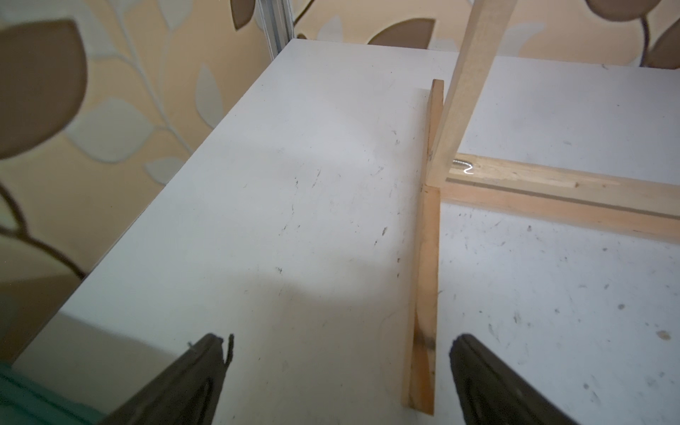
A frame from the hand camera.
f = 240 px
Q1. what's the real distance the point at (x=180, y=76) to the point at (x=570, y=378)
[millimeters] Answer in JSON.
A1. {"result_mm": 393}

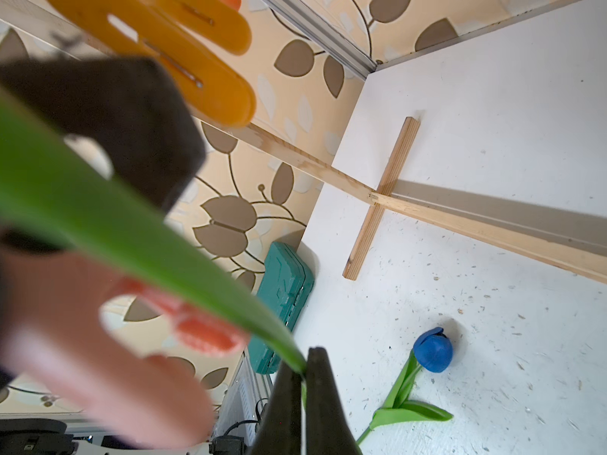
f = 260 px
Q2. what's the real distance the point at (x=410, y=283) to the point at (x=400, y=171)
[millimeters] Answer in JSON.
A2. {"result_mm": 173}

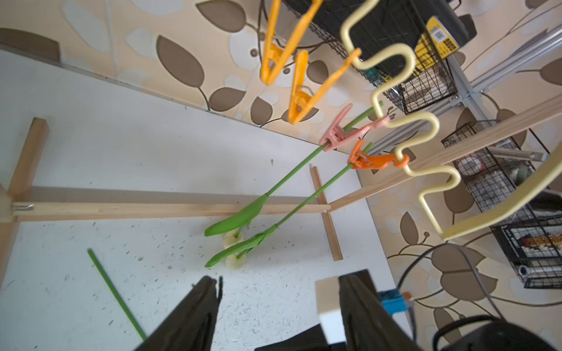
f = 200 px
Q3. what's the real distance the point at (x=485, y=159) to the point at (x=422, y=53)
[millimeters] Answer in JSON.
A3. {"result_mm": 397}

